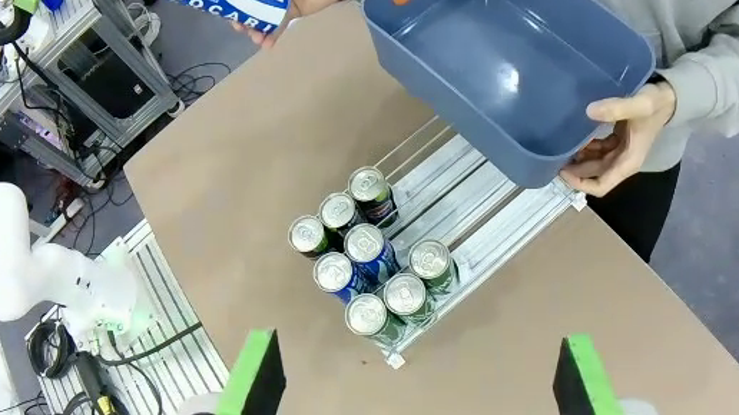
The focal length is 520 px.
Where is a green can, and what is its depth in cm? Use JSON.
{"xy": [368, 318], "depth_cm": 61.2}
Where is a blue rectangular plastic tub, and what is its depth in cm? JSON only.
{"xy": [483, 32], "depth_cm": 60.9}
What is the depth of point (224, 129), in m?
0.940
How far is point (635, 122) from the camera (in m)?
0.440
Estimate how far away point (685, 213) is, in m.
1.615
